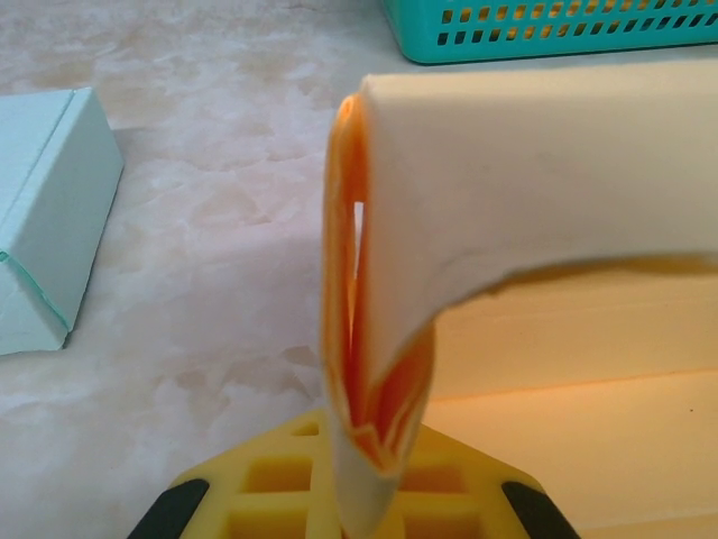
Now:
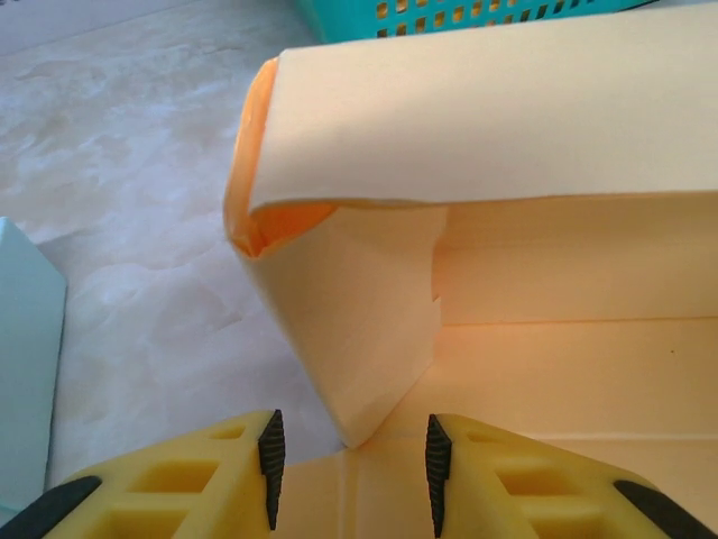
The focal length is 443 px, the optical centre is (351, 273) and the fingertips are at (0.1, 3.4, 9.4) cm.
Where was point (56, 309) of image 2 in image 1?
[111, 183]
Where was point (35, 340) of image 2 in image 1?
[92, 196]
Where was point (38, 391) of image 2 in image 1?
[88, 236]
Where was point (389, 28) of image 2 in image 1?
[450, 33]
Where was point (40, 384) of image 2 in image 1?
[90, 232]
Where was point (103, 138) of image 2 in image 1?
[176, 58]
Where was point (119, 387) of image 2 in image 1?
[154, 252]
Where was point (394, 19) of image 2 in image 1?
[456, 26]
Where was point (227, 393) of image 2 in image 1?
[245, 275]
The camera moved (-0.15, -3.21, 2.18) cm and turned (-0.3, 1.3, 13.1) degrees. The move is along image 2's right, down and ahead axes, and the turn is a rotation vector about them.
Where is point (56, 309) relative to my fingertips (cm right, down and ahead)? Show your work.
Match in image 1: (111, 183)
Lens distortion: small
Corrected for the turn = (111, 183) rotated by (0.3, -1.3, -13.1) degrees = (83, 238)
Shift in y = 238 - 309 = -71 px
Pixels from centre = 238 - 273 = -35 px
Depth = (focal length · move down - pixels from centre · move ahead) / shift = (443 · (-3.21) - (-35) · 2.18) / (-71) = (-1422.03 - (-76.3)) / (-71) = -1345.73 / (-71) = 19.0 cm
Right of the camera ≈ -12.9 cm
Down from the camera ≈ 1.6 cm
Offset = (right, down, depth) - fingertips = (-12.9, 1.6, 19.0) - (0.1, 3.4, 9.4) = (-13.0, -1.8, 9.6) cm
Would the fingertips close on that exact spot? no
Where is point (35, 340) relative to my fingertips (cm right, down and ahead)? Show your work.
Match in image 1: (92, 196)
Lens distortion: small
Corrected for the turn = (92, 196) rotated by (0.3, -1.3, -13.1) degrees = (67, 255)
Shift in y = 255 - 340 = -85 px
Pixels from centre = 255 - 273 = -18 px
Depth = (focal length · move down - pixels from centre · move ahead) / shift = (443 · (-3.21) - (-18) · 2.18) / (-85) = (-1422.03 - (-39.24)) / (-85) = -1382.79 / (-85) = 16.3 cm
Right of the camera ≈ -11.8 cm
Down from the camera ≈ 2.5 cm
Offset = (right, down, depth) - fingertips = (-11.8, 2.5, 16.3) - (0.1, 3.4, 9.4) = (-11.9, -0.9, 6.9) cm
Would the fingertips close on that exact spot? no
